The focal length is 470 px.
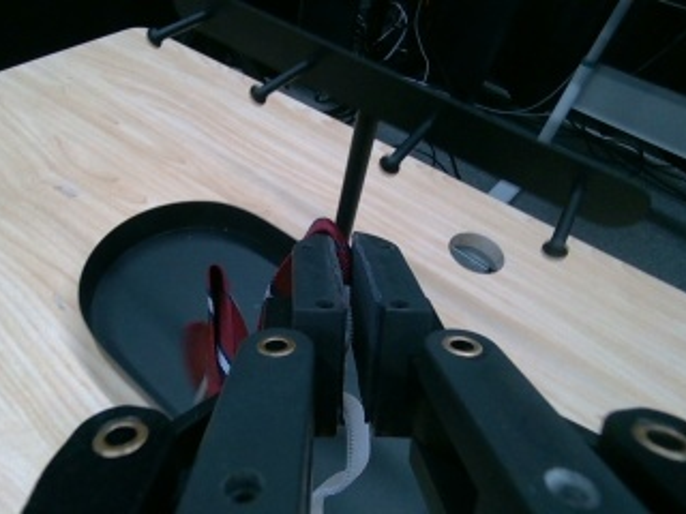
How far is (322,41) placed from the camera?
21.5cm

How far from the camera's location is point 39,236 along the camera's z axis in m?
0.356

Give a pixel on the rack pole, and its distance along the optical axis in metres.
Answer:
(354, 172), 0.255 metres

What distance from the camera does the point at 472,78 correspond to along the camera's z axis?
163.5 centimetres

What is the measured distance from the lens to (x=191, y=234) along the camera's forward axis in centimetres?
37.9

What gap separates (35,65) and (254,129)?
0.934ft

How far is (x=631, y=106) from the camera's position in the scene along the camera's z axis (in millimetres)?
1395

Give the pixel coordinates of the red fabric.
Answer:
(322, 225)

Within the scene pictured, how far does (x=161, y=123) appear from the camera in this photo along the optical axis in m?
0.482

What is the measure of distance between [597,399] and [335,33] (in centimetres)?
143.7

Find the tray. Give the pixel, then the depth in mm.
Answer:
(133, 294), 332 mm

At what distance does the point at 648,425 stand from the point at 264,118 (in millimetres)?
502

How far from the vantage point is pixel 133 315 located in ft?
1.052

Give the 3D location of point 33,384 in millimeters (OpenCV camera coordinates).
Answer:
(-196, 81, 278)

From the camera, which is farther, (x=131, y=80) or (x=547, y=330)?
(x=131, y=80)

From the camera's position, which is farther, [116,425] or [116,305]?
[116,305]

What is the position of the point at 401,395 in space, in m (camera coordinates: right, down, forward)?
(0.010, 0.024, 0.082)

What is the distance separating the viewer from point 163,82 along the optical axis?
535mm

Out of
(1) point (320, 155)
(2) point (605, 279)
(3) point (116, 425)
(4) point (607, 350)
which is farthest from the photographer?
(1) point (320, 155)

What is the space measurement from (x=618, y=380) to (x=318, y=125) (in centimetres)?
36.8
